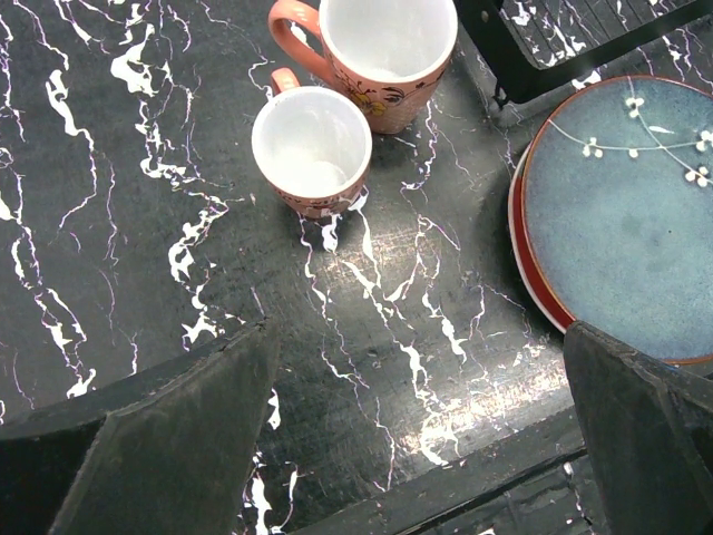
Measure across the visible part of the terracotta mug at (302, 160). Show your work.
Physical span ≈ 7.1 cm
Endpoints: (284, 200), (336, 91)
Apparent span = √((336 − 284)² + (200 − 91)²) = 121 px
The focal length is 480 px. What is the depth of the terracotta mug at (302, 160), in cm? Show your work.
Depth = focal length × physical span / apparent span = 480 × 7.1 / 121 = 28.2 cm
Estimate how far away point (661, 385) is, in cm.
9.1
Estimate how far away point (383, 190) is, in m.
0.373
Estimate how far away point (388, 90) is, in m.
0.281
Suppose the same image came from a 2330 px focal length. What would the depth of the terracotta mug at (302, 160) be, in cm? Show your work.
Depth = focal length × physical span / apparent span = 2330 × 7.1 / 121 = 136.7 cm
